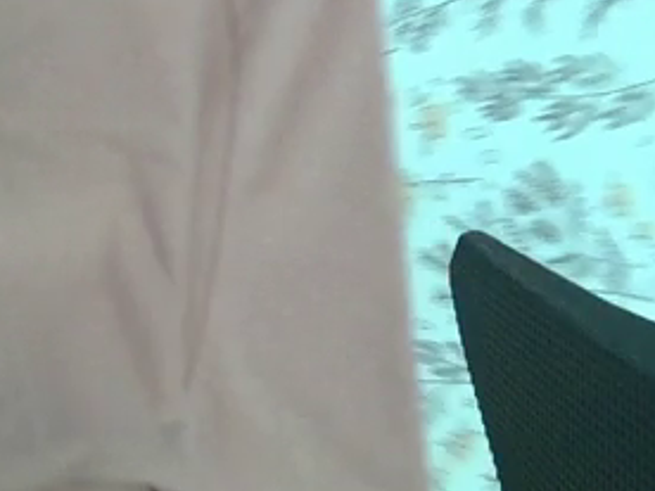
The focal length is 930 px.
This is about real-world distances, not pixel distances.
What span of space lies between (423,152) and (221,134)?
0.282 ft

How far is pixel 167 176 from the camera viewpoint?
32.6 cm

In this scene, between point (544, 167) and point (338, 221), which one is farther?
point (544, 167)

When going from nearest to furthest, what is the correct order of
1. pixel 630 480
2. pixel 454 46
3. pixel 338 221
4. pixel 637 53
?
pixel 630 480, pixel 338 221, pixel 454 46, pixel 637 53

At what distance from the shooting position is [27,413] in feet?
0.995

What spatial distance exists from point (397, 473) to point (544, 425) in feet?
0.850

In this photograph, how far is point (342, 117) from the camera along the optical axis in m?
0.359

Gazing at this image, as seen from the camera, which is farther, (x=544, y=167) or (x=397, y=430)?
(x=544, y=167)

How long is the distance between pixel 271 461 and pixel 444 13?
0.621ft

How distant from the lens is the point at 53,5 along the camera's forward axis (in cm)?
30.7

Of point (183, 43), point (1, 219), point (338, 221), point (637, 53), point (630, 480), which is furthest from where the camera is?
point (637, 53)

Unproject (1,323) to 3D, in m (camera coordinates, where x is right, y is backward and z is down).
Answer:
(-0.107, -0.299, 0.026)

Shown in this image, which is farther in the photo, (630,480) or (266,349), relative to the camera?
(266,349)

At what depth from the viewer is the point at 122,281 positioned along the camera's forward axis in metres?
0.319

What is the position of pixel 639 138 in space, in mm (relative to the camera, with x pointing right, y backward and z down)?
(136, -429, -48)

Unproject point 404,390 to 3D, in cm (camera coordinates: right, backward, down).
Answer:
(2.8, -37.0, 5.4)

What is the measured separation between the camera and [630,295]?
0.423m

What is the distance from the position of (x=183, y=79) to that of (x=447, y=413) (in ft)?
0.541

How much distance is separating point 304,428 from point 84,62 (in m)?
0.154

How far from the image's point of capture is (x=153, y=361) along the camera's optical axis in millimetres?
323

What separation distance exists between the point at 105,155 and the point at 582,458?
0.787 ft

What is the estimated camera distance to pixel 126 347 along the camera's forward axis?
1.047 feet

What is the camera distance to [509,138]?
1.299 feet
